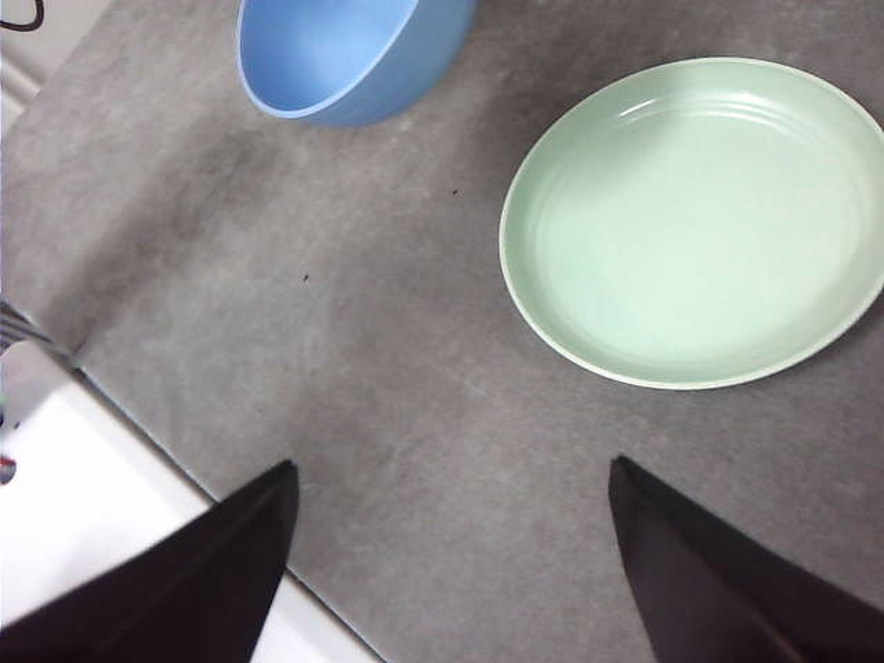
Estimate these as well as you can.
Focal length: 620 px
In the end effector's frame, what's the up/down move from the current aim to the plate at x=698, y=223? Tell me briefly.
Answer: Around 0.2 centimetres up, I think.
how far ahead along the gripper direction is the bowl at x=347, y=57
Tell me briefly.
Answer: 29.4 centimetres from the fingertips.
Let me know the depth of the plate. Tell me briefly.
Answer: Depth: 34.7 centimetres.
Before grasping the bowl, what lateral and vertical alignment move is needed? Tell me briefly.
Answer: Correction is 6.2 centimetres left and 8.8 centimetres up.
